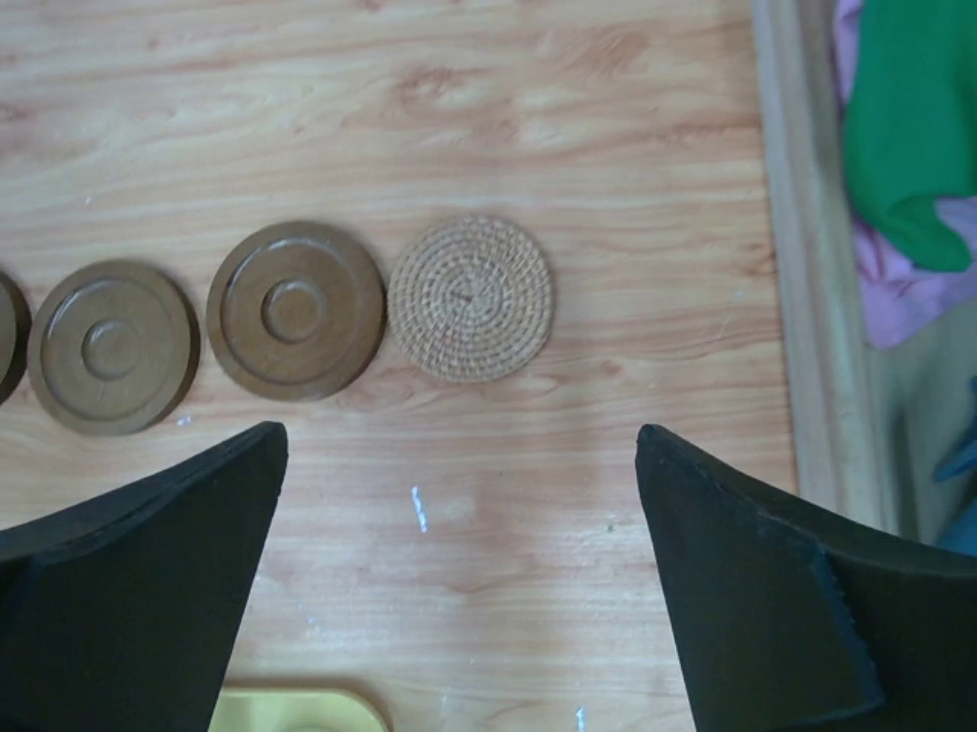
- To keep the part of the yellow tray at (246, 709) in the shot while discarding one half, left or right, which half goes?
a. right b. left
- a
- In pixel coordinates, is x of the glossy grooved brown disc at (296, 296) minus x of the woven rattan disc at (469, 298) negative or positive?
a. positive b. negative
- b
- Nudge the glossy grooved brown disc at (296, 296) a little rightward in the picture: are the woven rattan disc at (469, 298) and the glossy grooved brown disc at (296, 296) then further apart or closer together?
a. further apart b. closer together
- b
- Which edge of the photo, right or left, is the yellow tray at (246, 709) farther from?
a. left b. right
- b
